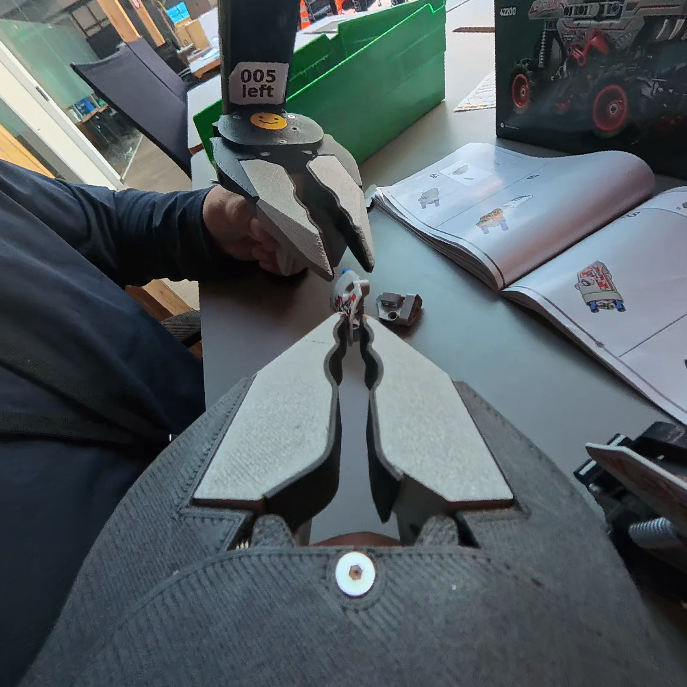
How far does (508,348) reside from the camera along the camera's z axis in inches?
7.53

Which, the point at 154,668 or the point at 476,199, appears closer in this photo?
the point at 154,668

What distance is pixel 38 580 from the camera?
163 millimetres

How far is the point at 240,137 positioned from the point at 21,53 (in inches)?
238.08

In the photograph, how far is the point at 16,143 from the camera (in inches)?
31.53

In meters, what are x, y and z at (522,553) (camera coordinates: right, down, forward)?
(0.031, 0.036, 0.055)

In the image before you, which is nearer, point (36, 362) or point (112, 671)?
point (112, 671)

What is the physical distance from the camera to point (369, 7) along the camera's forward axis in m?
3.885

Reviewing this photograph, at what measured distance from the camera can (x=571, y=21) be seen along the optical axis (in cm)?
22.7

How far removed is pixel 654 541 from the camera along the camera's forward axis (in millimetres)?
90

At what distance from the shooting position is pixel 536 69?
266mm

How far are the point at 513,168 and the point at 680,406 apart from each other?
0.239m

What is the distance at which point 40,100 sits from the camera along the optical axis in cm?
370.5

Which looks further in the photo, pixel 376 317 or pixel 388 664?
pixel 376 317

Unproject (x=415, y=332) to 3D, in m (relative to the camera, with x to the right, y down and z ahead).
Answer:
(0.051, -0.008, 0.225)

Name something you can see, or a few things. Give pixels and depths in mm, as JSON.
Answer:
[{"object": "green bin", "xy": [365, 77], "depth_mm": 362}]

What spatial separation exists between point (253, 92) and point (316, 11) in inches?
237.97

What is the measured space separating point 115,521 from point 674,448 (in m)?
0.146
